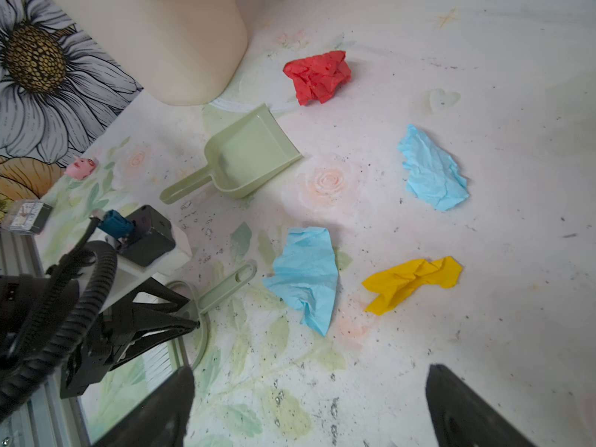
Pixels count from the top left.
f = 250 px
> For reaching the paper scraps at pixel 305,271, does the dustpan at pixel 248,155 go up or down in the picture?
down
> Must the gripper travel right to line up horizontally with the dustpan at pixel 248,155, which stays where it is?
no
